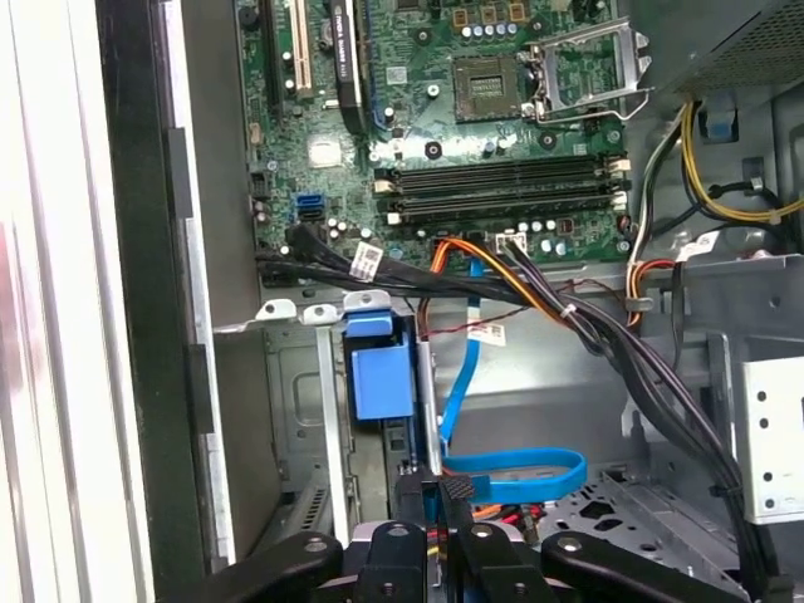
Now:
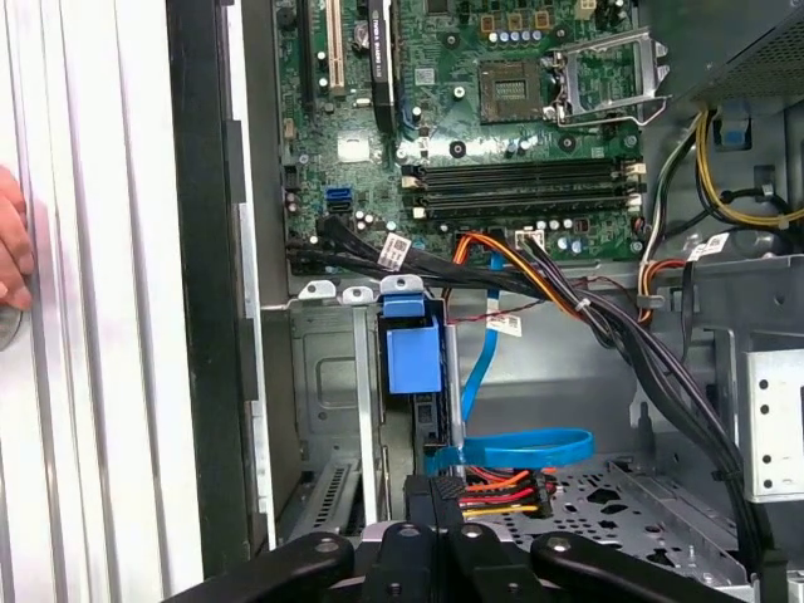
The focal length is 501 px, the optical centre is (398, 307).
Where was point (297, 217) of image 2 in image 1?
[267, 227]
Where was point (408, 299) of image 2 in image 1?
[375, 317]
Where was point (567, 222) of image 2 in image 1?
[550, 224]
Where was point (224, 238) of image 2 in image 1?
[168, 257]
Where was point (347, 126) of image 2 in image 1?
[316, 129]
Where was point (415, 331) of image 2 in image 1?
[382, 350]
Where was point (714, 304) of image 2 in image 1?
[705, 307]
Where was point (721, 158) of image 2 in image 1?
[708, 152]
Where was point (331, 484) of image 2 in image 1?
[311, 506]
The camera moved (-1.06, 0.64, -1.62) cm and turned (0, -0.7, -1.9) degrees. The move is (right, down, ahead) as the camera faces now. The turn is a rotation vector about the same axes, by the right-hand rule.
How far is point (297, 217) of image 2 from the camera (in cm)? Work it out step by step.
Match in image 1: (267, 227)
Lens distortion: small
With the camera's turn undone = (267, 227) rotated by (0, 0.7, 1.9) degrees = (276, 223)
Disparity in x = 276 - 297 = -21 px
Pixels from centre = 276 - 398 = -122 px
Depth = (focal length × move right - pixels from centre × move ahead) / disparity = (501 × (-1.06) - (-122) × (-1.62)) / (-21) = (-531.06 - 197.64) / (-21) = -728.7 / (-21) = 34.7 cm
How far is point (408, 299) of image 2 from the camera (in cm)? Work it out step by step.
Match in image 1: (375, 317)
Lens distortion: small
With the camera's turn undone = (375, 317) rotated by (0, 0.7, 1.9) degrees = (381, 316)
Disparity in x = 381 - 408 = -27 px
Pixels from centre = 381 - 398 = -17 px
Depth = (focal length × move right - pixels from centre × move ahead) / disparity = (501 × (-1.06) - (-17) × (-1.62)) / (-27) = (-531.06 - 27.54) / (-27) = -558.6 / (-27) = 20.7 cm
